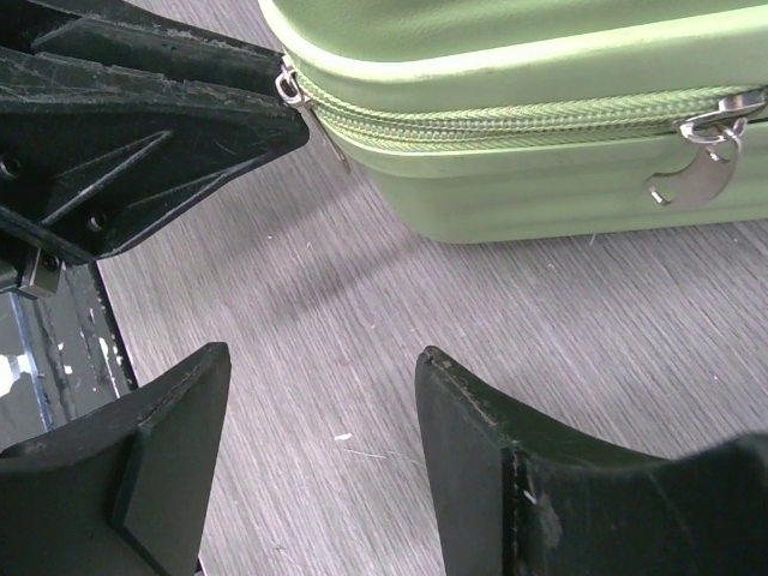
Q: Suppose the image were accidentally flipped left-to-right. On which side of centre would the luggage near x=541, y=119 then be, left or right?
A: left
Q: If this photo were turned upside down, would the luggage near x=541, y=119 show up to the left or right of the zip near x=700, y=114?
A: right
